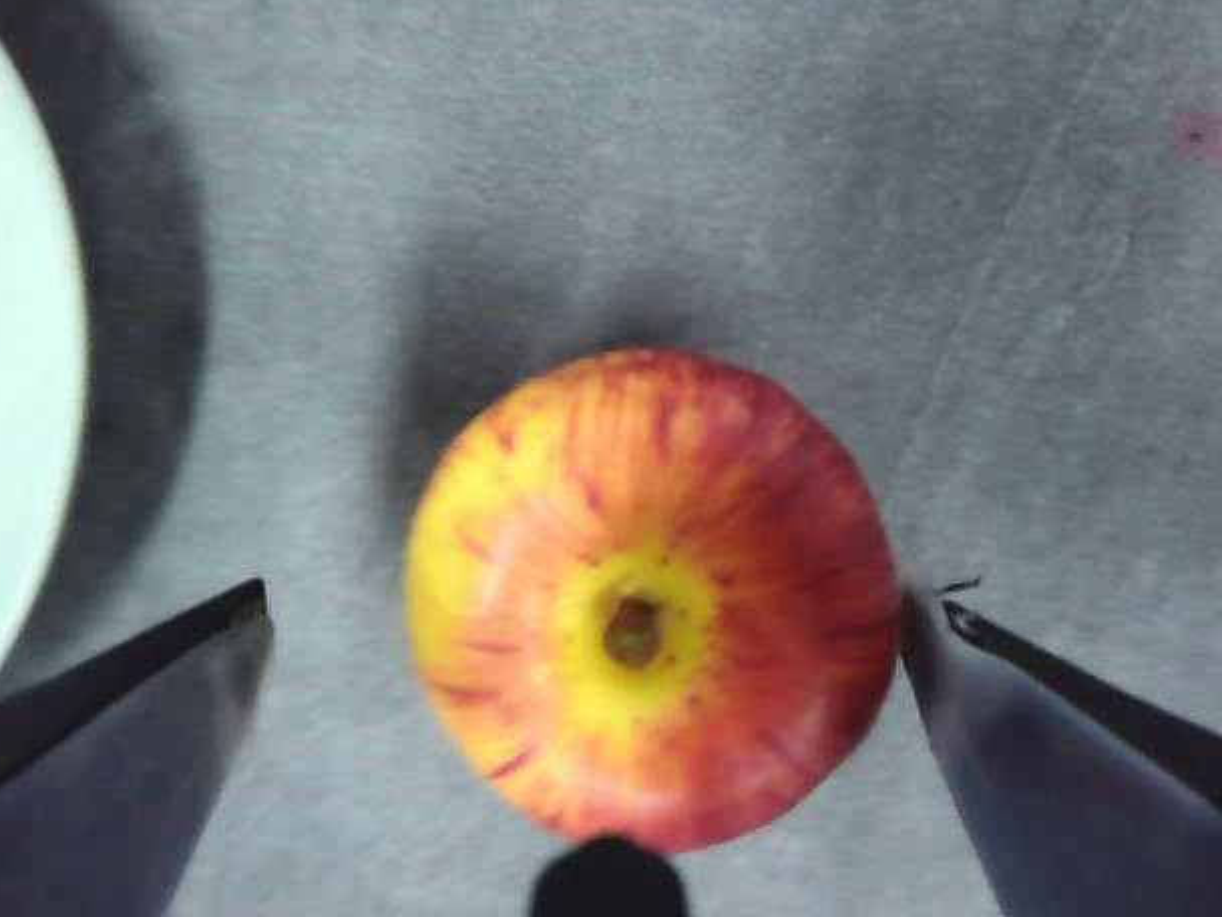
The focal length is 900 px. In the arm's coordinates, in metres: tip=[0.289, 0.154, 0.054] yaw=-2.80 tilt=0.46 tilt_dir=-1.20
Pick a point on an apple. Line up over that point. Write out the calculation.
Apple: at (648, 596)
Where the gripper would land: (594, 606)
Gap right in the image ≈ 0.007 m
Gap up in the image ≈ 0.004 m
Image right, in the arm's axes = (cos(yaw), sin(yaw)) = (cos(-2.80), sin(-2.80)) = (-0.942, -0.335)
Image up, in the arm's axes = (-sin(yaw), cos(yaw)) = (0.335, -0.942)
Move = gap right × image right + gap up × image up = 0.007 × (-0.942, -0.335) + 0.004 × (0.335, -0.942) = (-0.005, -0.006) m
Goal = tip + move = (0.289, 0.154) + (-0.005, -0.006) = (0.284, 0.148) m
Distance to move = √((-0.005)² + (-0.006)²) = 0.008 m
Lined up before the move (within 0.02 m)? 0.008 < 0.02, so yes
